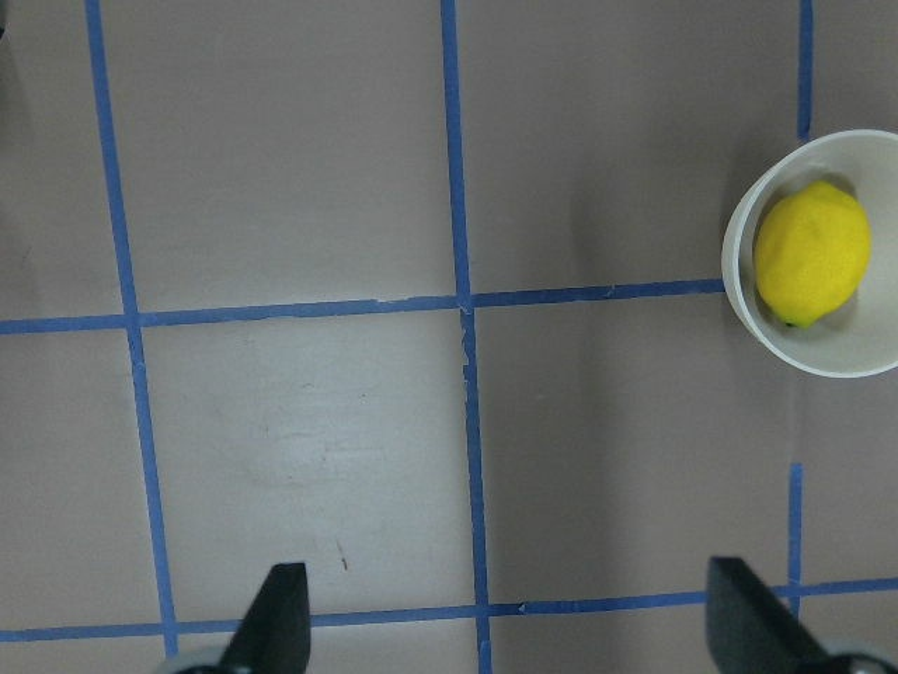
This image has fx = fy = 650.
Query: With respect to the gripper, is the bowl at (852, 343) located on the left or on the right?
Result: Right.
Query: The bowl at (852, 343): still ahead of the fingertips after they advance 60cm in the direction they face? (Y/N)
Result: N.
